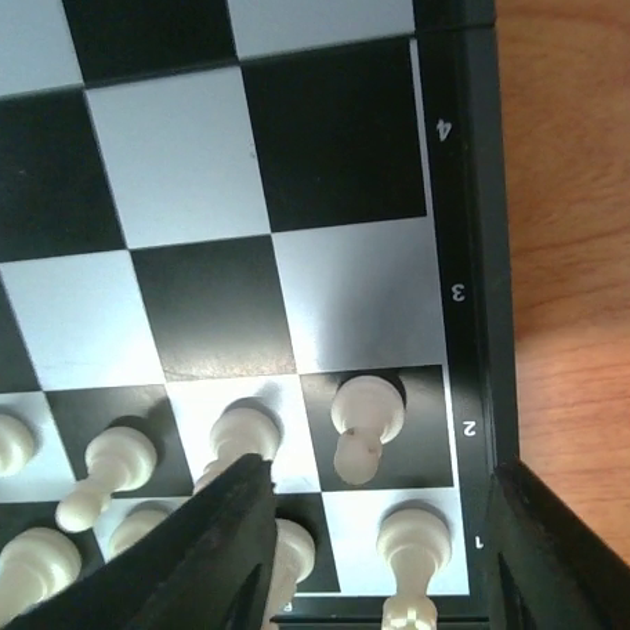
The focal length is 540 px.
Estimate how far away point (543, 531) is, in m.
0.07
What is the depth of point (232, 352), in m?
0.12
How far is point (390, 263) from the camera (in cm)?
10.8
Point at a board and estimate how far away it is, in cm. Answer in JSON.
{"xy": [221, 180], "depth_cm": 10.6}
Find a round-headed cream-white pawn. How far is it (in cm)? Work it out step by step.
Pixel: (369, 405)
Edges: (367, 376), (367, 481)
Size in pixels = 481 − 376 = 105 px
Actual size ≈ 2.2 cm
Depth = focal length × actual size ÷ size in pixels = 540 × 2.2 ÷ 105 = 11.3 cm
